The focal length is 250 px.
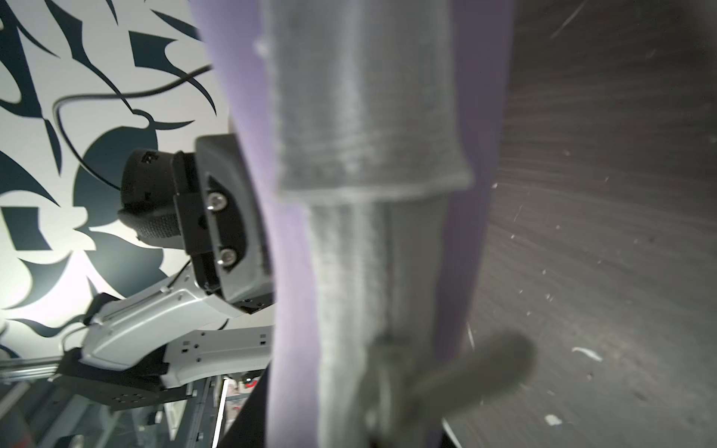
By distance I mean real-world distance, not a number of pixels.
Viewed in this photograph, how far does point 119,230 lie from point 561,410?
79.0 centimetres

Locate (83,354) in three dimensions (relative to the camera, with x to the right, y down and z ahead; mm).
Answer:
(-289, 132, 276)

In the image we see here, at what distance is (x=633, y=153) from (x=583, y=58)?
6.7cm

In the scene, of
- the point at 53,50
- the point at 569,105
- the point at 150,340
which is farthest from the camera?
the point at 53,50

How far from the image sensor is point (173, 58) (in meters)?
0.511

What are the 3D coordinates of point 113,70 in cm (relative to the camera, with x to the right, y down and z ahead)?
(-45.3, -28.5, 48.9)

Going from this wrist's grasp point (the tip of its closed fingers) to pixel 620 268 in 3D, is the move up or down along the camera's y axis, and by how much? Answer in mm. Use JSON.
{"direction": "up", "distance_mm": 27}

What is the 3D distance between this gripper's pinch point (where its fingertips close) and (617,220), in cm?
17.9

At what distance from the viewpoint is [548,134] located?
0.185m

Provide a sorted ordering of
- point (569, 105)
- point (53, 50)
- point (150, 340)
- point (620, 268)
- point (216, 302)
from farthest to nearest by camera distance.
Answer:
1. point (53, 50)
2. point (150, 340)
3. point (216, 302)
4. point (569, 105)
5. point (620, 268)

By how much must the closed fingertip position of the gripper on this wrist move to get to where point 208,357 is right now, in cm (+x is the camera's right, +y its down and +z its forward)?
(-18.6, 11.6, 24.5)

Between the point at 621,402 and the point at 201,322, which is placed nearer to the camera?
the point at 621,402

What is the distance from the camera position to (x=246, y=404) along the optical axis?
74 mm

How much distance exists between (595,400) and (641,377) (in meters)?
0.033

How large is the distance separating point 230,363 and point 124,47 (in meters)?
0.584

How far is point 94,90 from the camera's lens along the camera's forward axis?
0.490 meters

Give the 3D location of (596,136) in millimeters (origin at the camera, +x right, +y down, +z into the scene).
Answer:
(159, -53, 158)

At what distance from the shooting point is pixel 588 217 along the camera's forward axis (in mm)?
163

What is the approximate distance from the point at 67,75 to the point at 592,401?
837mm

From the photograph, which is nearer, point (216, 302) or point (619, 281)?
point (619, 281)

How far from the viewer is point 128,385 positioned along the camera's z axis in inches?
11.45

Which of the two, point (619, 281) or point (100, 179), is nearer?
point (619, 281)

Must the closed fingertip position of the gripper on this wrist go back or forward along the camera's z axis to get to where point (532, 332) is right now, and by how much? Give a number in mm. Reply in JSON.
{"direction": "forward", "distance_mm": 105}

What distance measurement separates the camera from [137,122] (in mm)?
525

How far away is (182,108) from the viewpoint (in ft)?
1.775

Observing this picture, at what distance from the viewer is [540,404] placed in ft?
0.636

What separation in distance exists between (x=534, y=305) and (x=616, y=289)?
55 millimetres
